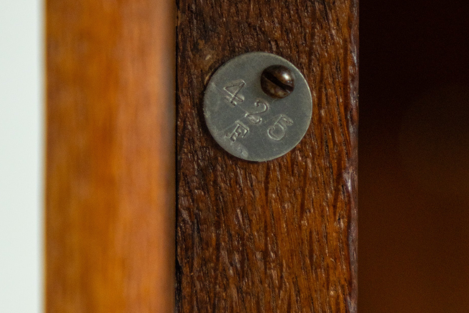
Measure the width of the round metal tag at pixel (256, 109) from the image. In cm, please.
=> Just about 2.0 cm.
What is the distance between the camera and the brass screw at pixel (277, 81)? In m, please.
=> I'd say 0.135 m.
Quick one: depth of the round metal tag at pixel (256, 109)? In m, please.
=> Estimated at 0.138 m.
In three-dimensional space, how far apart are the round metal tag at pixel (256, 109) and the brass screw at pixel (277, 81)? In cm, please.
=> 0.7 cm
